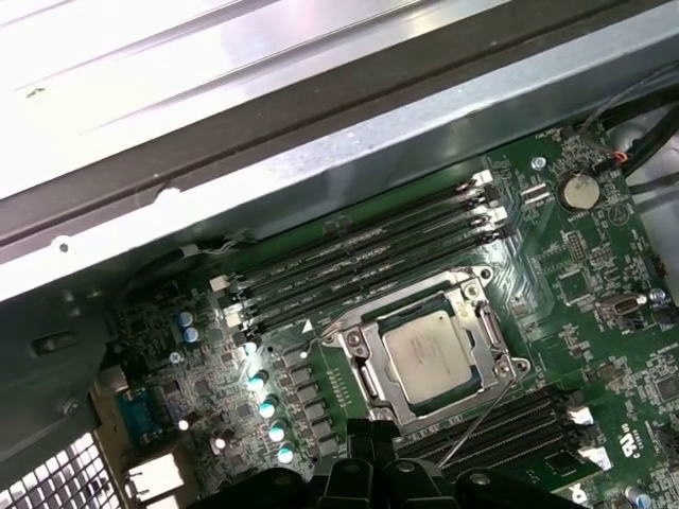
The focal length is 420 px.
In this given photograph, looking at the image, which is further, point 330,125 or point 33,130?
point 33,130

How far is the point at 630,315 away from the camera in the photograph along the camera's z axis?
9.04 inches

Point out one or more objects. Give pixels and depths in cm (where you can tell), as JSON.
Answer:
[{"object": "cpu cover", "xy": [371, 365], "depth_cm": 22.5}, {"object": "thin wire locking lever", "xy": [477, 419]}]

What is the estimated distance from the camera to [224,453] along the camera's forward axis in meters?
0.230

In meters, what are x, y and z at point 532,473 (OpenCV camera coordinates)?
(0.102, 0.112, 0.219)

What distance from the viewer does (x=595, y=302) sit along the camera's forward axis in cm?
23.6

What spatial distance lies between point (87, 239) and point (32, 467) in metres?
0.126

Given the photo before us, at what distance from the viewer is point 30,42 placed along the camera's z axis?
0.256 m

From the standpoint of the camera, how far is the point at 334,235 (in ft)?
0.760

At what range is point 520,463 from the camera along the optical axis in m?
0.228

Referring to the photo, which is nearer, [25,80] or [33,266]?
[33,266]

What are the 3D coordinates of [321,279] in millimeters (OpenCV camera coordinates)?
(-9, 10, 229)

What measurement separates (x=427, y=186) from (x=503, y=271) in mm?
64

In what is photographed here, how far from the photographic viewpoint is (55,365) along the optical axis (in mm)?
150

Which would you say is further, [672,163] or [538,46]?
[672,163]

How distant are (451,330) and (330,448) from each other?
91 millimetres

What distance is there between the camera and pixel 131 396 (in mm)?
225
